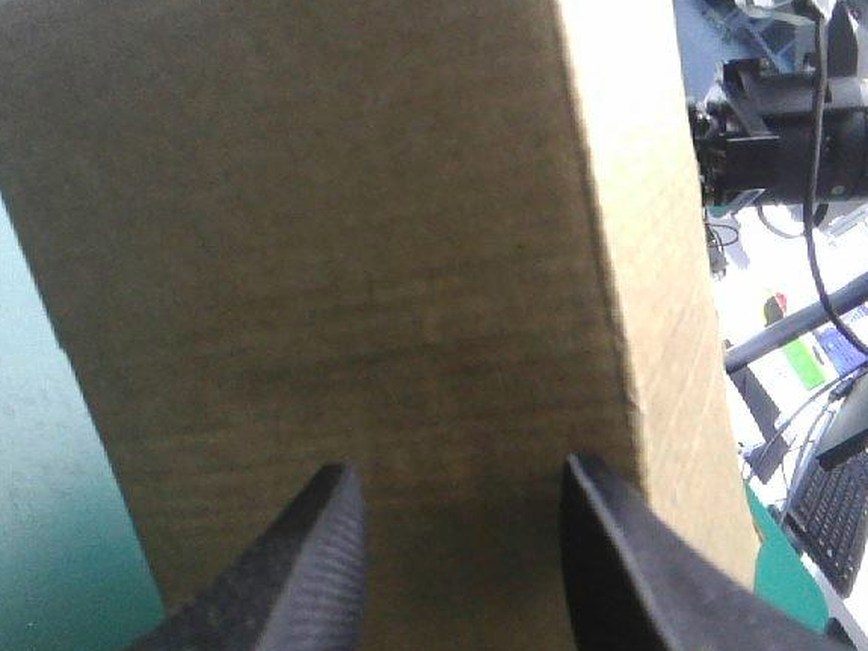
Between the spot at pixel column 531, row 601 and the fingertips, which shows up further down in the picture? The spot at pixel column 531, row 601
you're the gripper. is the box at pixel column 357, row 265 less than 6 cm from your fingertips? Yes
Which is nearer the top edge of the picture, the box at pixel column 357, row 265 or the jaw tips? The box at pixel column 357, row 265
